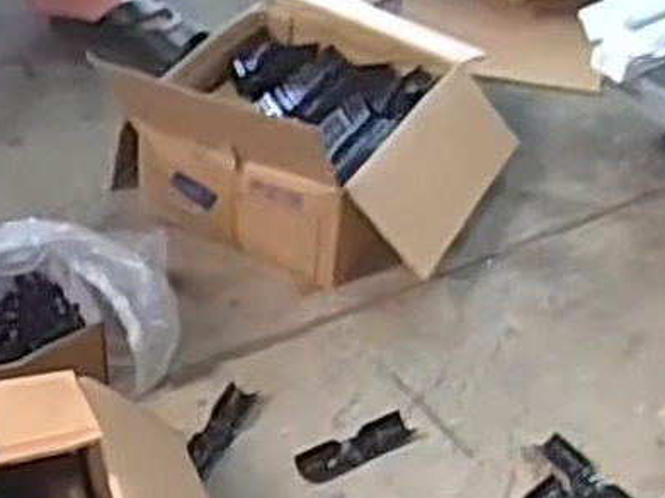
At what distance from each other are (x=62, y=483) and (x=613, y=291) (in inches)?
26.29

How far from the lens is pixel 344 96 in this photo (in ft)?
4.798

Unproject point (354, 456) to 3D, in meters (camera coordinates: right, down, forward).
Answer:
(0.022, 0.201, 1.168)

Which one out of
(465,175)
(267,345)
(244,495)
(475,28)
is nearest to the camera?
(244,495)

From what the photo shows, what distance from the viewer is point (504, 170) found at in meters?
1.475

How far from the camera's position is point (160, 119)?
1.320m

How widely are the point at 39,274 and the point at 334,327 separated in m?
0.311

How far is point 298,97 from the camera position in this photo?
1.470 metres

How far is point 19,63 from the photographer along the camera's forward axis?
1704 millimetres

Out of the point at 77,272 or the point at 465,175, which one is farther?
the point at 465,175

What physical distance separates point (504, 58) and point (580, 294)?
0.580 metres

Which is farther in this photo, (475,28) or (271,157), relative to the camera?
(475,28)

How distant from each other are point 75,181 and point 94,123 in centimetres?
9.8

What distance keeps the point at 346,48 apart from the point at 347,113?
4.91 inches

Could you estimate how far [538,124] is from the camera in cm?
167.8

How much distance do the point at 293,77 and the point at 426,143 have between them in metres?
0.240

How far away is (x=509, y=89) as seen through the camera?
5.523 feet

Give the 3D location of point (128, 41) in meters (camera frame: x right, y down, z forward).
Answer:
(-0.279, -0.282, 1.683)

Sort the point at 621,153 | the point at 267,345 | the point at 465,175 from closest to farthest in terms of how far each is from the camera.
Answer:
1. the point at 267,345
2. the point at 465,175
3. the point at 621,153

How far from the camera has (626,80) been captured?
1.464 meters

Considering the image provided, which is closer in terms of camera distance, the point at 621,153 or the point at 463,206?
the point at 463,206

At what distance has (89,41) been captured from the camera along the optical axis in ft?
5.569

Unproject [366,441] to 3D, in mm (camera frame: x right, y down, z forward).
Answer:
(33, 188, 1184)
